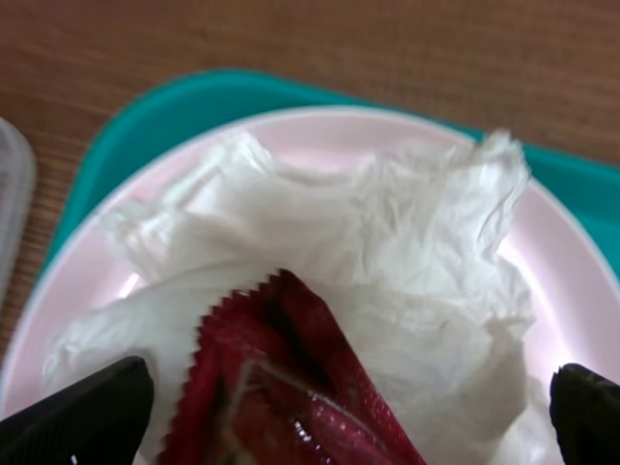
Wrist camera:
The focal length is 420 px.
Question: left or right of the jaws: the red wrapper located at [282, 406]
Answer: Left.

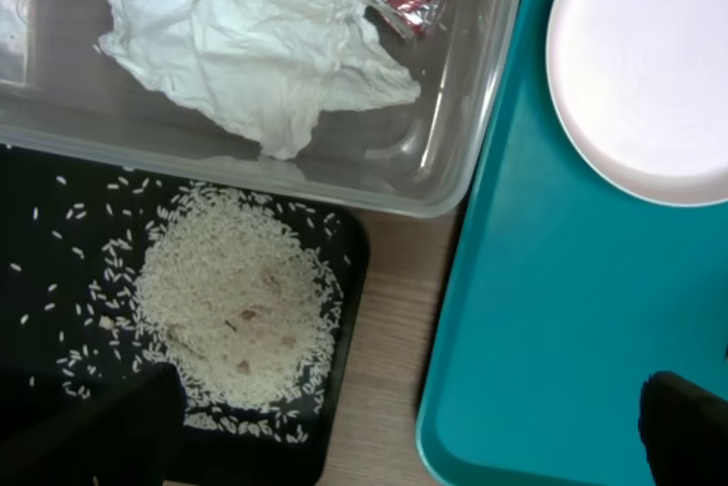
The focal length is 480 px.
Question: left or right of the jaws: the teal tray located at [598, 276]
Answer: Right.

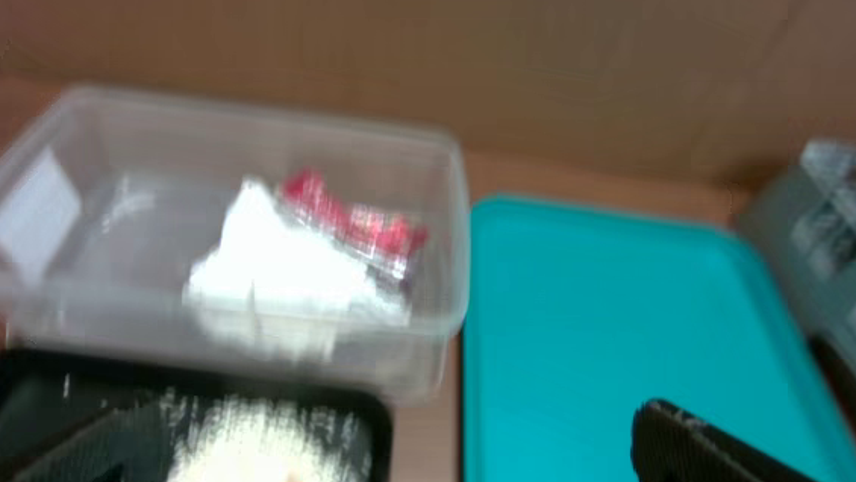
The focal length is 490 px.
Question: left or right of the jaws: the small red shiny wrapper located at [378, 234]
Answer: Left.

